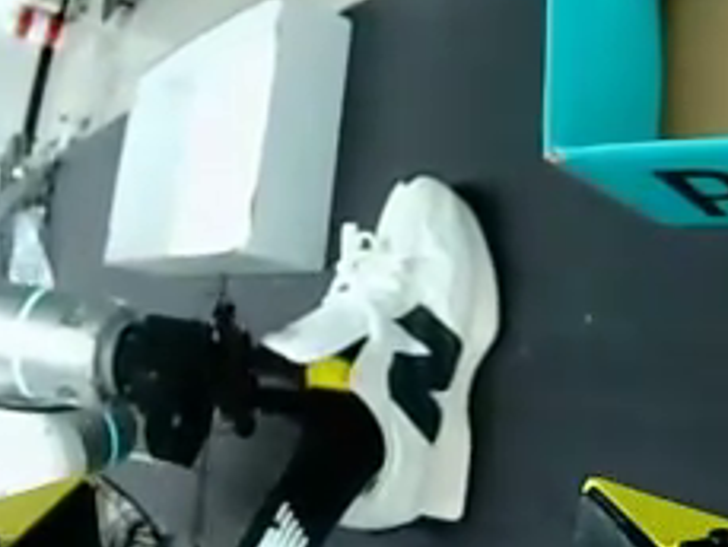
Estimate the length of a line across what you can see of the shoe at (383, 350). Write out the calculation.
True size ≈ 25.9 cm
Opposite edges: (383, 211), (383, 529)
Size in the image = 529 - 211 = 318 px
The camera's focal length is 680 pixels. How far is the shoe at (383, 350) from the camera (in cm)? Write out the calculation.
Depth = focal length × true size / size in the image = 680 × 25.9 / 318 = 55.4 cm
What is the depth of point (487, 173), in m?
0.564
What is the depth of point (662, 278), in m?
0.430
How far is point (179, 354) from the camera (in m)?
0.493
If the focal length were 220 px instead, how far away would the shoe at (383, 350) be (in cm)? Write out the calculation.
Depth = focal length × true size / size in the image = 220 × 25.9 / 318 = 17.9 cm
